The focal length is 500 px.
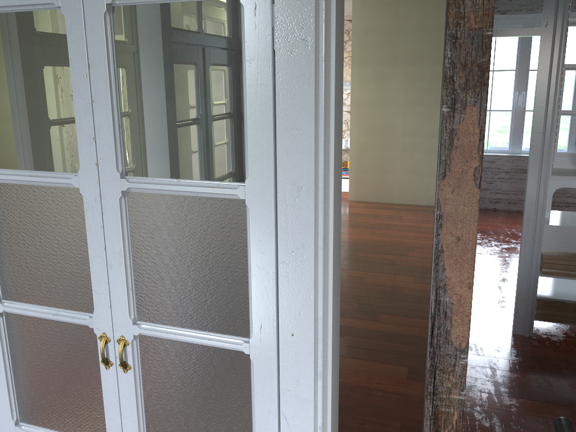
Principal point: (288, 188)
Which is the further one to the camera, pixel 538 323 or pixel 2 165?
pixel 538 323

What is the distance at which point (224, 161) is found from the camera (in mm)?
1262

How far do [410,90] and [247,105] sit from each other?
6388 millimetres

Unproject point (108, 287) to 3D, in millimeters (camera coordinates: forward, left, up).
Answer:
(1443, 519, -287)

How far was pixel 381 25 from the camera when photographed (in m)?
7.12

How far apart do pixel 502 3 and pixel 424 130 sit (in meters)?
3.97

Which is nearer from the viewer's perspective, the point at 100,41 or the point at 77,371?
the point at 100,41

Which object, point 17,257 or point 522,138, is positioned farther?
point 522,138

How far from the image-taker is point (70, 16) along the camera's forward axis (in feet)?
4.24

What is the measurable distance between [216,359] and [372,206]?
6181 mm

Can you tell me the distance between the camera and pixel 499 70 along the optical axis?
272 inches

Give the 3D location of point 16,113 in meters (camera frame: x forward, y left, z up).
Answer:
(1.43, 0.78, 0.21)

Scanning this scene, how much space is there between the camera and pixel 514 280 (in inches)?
184

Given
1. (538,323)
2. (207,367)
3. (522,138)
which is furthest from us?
(522,138)

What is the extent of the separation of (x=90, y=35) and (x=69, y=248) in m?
0.62

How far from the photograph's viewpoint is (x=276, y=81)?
115 centimetres

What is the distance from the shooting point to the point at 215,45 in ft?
3.95

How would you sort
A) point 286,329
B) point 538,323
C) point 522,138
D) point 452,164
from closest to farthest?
point 452,164 < point 286,329 < point 538,323 < point 522,138

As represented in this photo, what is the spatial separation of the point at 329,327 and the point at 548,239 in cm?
282

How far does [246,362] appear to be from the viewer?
137 cm

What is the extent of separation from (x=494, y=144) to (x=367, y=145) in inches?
70.9

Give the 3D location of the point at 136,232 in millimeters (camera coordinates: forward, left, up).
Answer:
(1389, 423, -122)

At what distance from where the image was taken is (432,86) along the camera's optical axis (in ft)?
23.2
